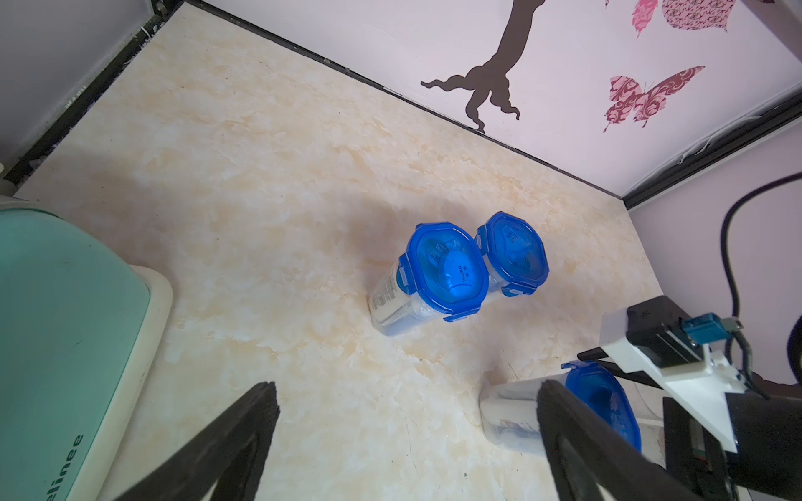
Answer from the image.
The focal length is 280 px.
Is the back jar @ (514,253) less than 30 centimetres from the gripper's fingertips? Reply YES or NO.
YES
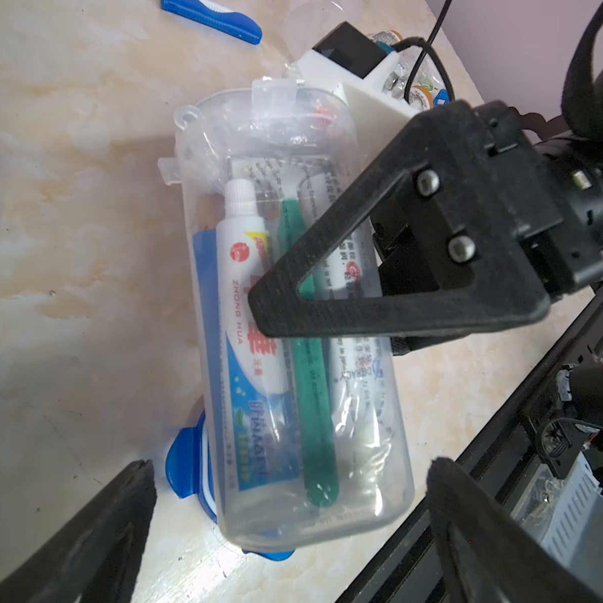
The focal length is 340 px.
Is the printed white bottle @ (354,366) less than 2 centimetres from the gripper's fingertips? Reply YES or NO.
NO
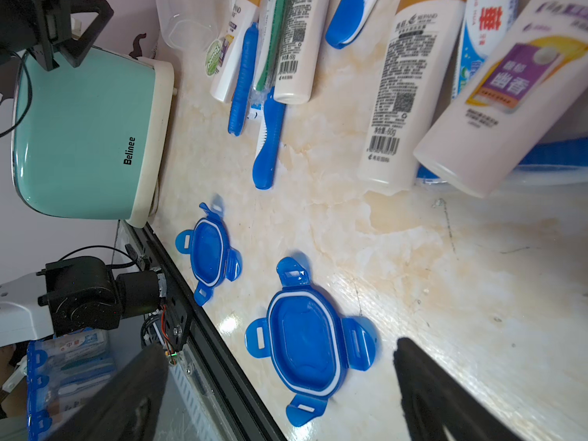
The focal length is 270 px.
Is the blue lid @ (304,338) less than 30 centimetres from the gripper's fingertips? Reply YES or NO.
YES
